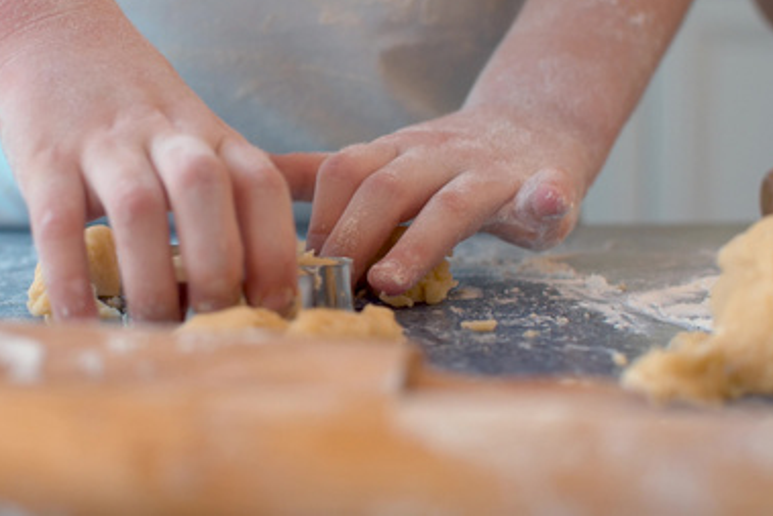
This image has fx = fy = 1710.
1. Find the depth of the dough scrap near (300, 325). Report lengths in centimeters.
59 centimeters.
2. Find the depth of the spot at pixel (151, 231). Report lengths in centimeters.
61 centimeters.
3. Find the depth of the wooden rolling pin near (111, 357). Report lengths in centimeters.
51 centimeters.
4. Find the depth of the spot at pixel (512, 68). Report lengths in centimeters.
85 centimeters.
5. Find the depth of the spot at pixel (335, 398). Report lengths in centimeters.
48 centimeters.
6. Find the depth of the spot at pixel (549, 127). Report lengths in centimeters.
82 centimeters.
